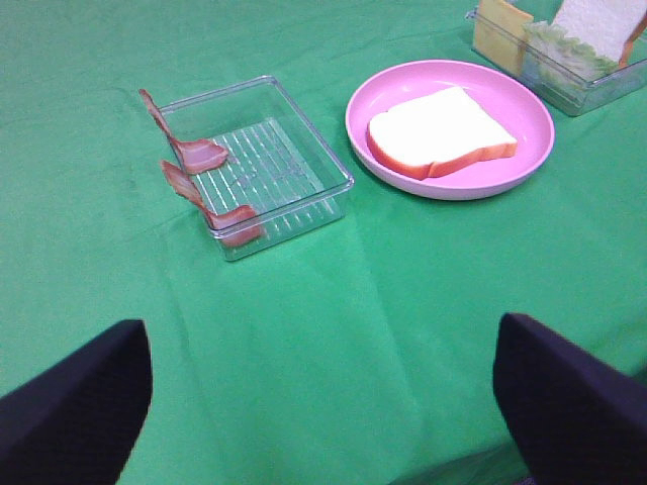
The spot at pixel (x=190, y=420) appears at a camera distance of 35.4 cm.
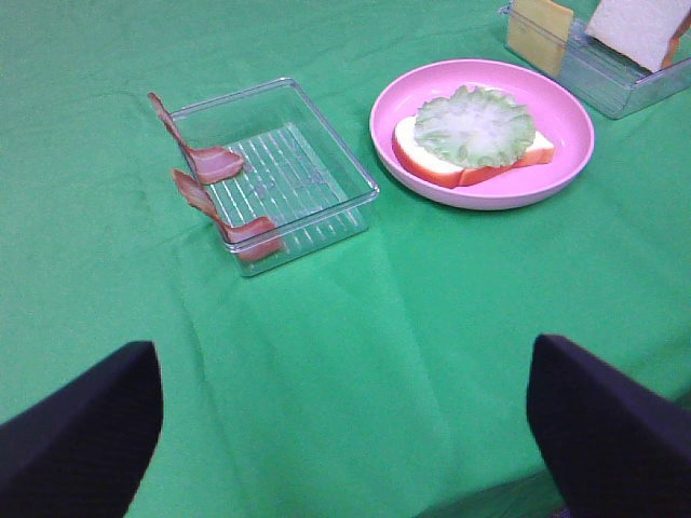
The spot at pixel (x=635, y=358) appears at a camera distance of 38.7 cm.
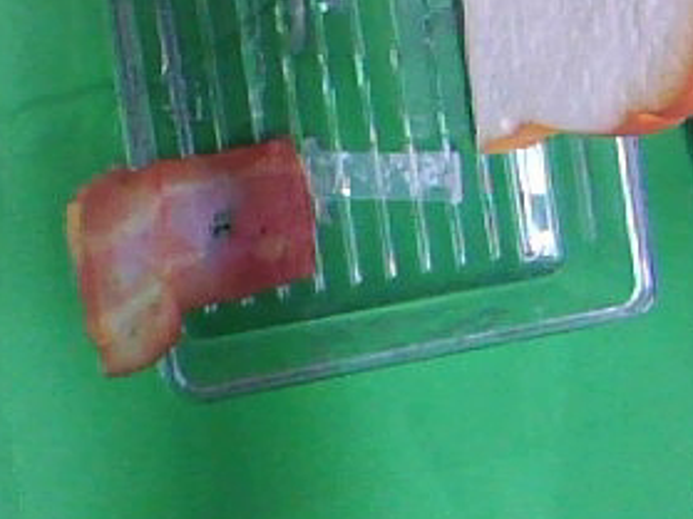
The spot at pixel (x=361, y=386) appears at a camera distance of 37.1 cm.
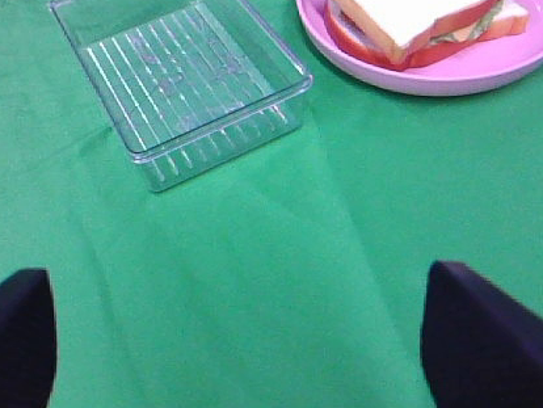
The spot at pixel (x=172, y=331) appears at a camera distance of 38.4 cm.
